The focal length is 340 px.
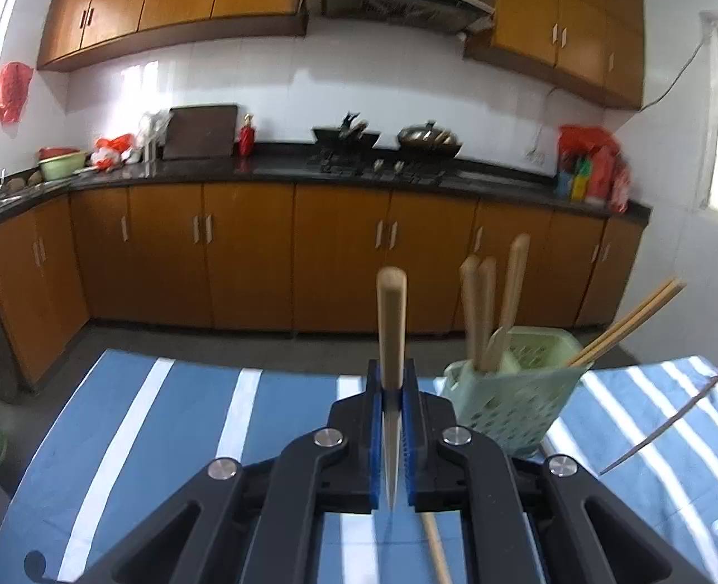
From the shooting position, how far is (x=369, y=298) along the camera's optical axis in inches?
59.47

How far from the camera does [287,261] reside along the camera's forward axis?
1399mm

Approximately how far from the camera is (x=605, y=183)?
1.529 meters

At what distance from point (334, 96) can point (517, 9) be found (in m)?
1.075

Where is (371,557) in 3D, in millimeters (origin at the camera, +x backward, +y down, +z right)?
(-228, 226, 4)

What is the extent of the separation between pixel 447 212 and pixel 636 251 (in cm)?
129.2

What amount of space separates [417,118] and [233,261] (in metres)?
1.222

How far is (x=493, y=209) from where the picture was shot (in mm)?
1377

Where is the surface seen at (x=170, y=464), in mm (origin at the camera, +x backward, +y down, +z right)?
(-285, 177, -201)

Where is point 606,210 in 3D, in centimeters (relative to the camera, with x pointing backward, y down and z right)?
(-146.4, -44.3, 132.4)

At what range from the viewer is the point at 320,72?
154.4 cm

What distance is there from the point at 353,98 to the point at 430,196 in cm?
77.8

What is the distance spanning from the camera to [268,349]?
4.906 ft

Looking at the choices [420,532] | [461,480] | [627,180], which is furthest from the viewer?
[627,180]

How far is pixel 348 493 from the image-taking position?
6.5 cm

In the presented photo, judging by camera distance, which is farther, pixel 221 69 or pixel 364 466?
pixel 221 69

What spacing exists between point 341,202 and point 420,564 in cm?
124.0

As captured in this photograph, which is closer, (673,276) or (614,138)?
(673,276)

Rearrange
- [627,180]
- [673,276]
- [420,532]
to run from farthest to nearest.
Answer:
[627,180] → [673,276] → [420,532]

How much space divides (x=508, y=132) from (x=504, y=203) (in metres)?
0.733

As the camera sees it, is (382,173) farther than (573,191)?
No

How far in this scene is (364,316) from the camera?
155.1cm

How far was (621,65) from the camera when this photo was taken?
1.227 meters
